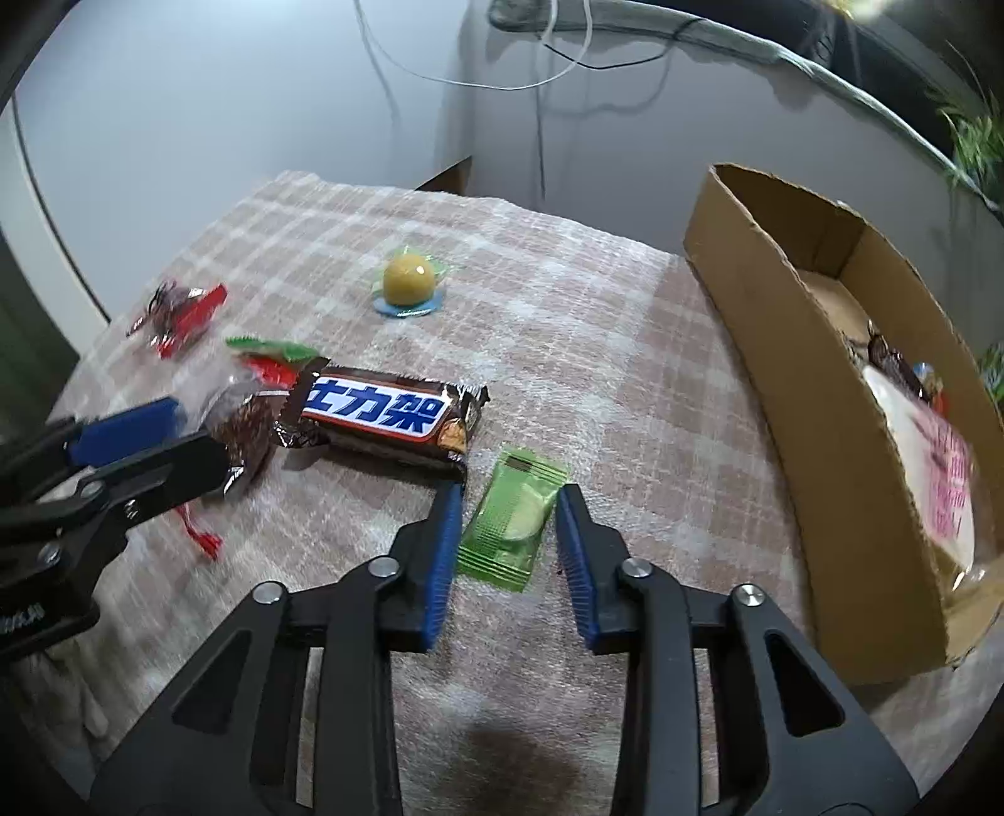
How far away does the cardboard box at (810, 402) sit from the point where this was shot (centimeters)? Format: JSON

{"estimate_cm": 10.6}

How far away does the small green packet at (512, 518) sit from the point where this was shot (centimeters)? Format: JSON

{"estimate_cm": 11.7}

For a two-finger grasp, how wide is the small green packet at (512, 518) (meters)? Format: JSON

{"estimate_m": 0.023}

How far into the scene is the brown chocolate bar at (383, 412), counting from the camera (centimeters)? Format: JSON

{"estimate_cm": 12.0}

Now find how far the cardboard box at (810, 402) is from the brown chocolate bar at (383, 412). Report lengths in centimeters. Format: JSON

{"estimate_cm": 14.8}

